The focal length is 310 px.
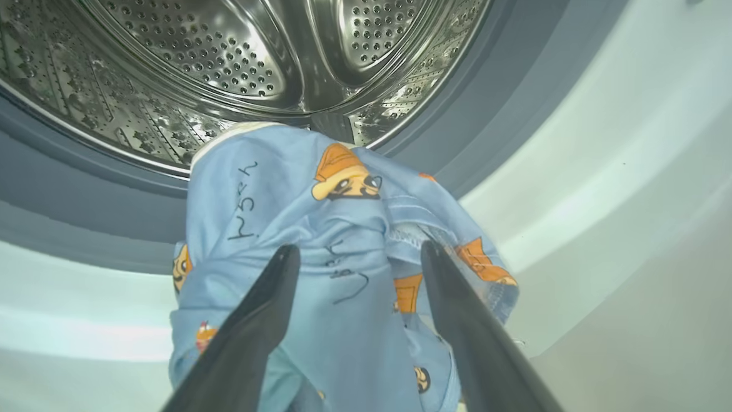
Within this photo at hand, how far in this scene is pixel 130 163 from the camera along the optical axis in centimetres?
21.2

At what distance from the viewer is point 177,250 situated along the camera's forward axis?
0.159 meters

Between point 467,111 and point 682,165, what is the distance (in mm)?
125

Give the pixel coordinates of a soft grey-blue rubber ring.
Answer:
[62,185]

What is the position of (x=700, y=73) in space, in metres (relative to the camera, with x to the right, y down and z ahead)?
(0.155, -0.061, 0.128)

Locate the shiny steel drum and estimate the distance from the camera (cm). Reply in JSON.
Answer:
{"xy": [219, 40], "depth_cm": 41.1}

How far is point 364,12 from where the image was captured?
0.428 metres

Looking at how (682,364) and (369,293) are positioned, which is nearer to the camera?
(369,293)

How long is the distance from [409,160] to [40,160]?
0.699 ft

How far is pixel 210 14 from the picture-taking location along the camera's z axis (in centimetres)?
38.7

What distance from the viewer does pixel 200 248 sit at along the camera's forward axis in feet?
0.461

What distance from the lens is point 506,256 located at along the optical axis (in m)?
0.209

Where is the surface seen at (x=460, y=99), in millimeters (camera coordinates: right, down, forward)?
(50, -56, 159)

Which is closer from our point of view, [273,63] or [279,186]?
[279,186]

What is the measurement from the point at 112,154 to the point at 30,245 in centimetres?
8.7

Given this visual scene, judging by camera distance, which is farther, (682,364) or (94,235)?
(682,364)

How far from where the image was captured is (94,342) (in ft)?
0.644

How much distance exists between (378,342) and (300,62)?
1.420 feet

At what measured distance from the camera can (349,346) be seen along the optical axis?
0.121m
